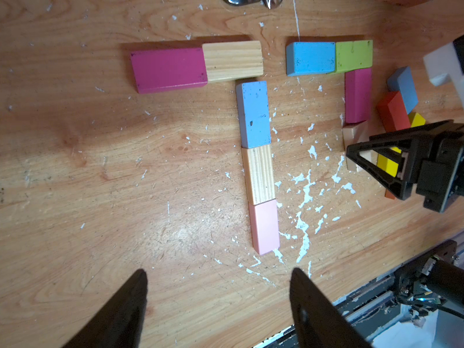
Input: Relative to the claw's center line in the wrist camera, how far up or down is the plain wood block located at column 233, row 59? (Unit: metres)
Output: Up: 0.09m
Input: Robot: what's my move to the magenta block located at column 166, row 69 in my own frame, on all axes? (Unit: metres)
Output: Left: 0.04m, up: 0.08m, forward: 0.12m
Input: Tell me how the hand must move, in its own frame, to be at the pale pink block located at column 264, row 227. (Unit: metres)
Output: Right: 0.05m, down: 0.07m, forward: 0.11m
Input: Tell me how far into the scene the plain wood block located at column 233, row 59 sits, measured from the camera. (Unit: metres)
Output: 0.18m
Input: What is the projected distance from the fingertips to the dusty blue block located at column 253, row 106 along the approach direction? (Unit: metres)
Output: 0.14m
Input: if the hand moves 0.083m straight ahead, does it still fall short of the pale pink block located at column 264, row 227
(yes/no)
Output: Yes
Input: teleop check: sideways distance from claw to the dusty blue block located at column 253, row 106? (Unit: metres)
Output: Right: 0.03m
